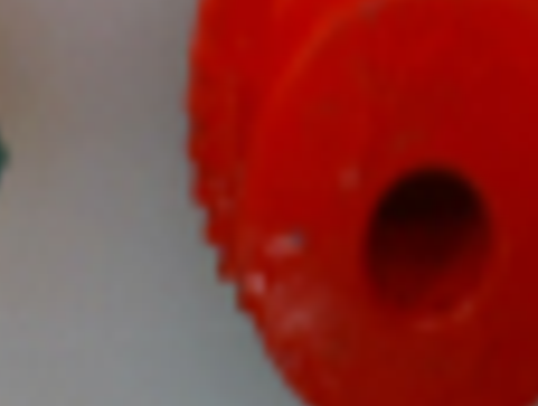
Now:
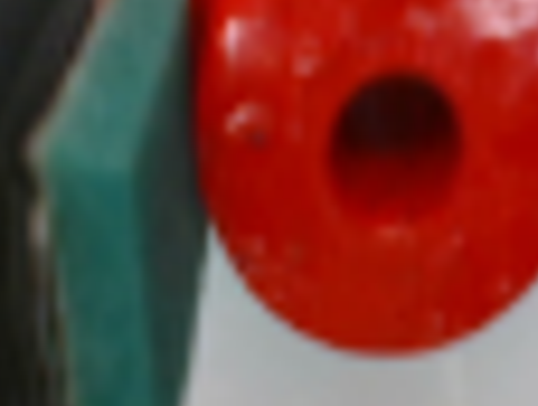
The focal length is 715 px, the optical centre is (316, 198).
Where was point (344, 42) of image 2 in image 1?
moved
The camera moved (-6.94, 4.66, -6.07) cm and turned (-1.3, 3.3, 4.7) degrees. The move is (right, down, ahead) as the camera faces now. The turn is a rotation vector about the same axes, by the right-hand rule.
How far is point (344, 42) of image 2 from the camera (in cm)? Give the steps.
Same point in image 1: it moved, so can't triangulate
Estimated depth: about 8.5 cm
